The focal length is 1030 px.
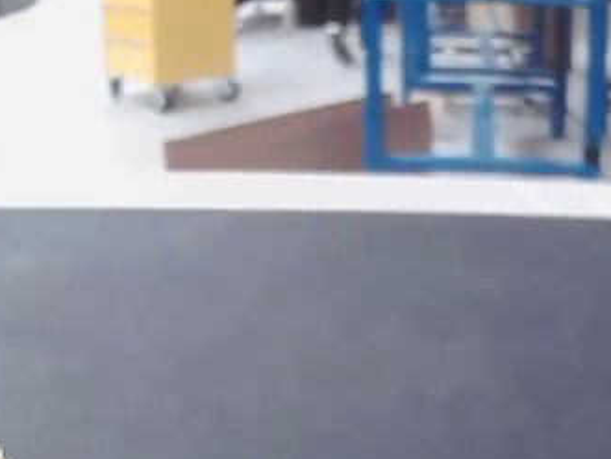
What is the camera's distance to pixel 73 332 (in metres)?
0.745

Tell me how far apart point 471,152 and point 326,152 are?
743 millimetres

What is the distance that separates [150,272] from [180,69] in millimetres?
4523

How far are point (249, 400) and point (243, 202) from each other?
1.464 ft

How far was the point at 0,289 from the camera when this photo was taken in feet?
2.731

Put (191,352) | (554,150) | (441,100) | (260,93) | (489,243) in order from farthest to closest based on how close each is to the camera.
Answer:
(260,93) > (441,100) > (554,150) > (489,243) > (191,352)

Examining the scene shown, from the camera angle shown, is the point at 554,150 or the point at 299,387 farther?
the point at 554,150

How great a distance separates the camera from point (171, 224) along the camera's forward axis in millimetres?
988

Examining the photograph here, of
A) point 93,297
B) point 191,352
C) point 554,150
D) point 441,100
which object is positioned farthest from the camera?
point 441,100

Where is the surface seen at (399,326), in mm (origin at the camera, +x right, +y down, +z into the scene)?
(68, 70, 739)

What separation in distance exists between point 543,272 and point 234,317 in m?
0.263

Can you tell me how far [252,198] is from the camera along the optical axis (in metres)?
1.076

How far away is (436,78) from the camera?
456.4 cm

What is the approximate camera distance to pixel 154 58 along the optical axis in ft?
16.934

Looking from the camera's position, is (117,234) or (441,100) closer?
(117,234)

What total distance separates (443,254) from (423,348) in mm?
196

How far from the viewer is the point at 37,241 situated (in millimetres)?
951

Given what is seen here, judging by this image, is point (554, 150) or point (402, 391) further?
point (554, 150)

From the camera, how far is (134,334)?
2.422 feet

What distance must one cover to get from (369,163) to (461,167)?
0.323 metres

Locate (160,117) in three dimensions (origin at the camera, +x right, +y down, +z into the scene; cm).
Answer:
(-73.3, -56.9, 505.9)

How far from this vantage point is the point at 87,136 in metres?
4.813

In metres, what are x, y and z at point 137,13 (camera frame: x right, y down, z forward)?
(-0.889, -1.145, 5.185)
